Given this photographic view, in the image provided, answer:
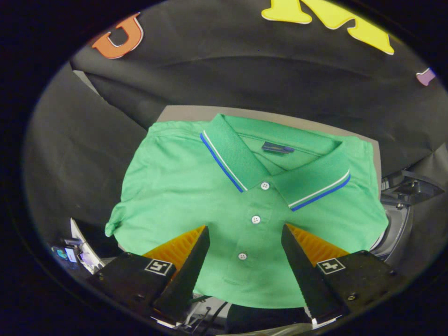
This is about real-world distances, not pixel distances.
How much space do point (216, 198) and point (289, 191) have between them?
0.070 m

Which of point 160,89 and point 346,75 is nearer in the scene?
point 346,75

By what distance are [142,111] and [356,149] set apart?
918 millimetres

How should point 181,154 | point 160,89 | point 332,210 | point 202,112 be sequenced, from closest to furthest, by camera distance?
point 332,210 < point 181,154 < point 202,112 < point 160,89

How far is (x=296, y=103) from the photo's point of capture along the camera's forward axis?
0.503 metres

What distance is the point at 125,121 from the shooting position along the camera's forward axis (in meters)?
0.649

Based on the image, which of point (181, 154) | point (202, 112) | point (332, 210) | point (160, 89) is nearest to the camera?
point (332, 210)

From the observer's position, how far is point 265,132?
14.8 centimetres

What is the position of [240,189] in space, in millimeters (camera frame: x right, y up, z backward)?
(15, -24, -142)

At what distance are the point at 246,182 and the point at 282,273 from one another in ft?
0.374

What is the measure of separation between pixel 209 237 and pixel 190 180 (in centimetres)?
7.1

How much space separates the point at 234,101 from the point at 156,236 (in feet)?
2.009

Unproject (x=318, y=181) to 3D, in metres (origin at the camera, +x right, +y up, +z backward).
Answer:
(0.085, -0.014, -0.115)

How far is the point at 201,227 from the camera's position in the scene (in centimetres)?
13.1

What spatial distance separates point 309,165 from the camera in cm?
12.1

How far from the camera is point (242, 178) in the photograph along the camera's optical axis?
141mm

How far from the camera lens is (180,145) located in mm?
178

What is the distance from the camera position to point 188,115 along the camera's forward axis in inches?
8.88

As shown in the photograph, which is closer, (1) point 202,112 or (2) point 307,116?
(1) point 202,112

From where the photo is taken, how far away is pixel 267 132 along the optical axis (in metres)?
0.148

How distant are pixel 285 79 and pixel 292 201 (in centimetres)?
49.7

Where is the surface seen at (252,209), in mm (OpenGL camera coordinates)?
(26, -45, -134)
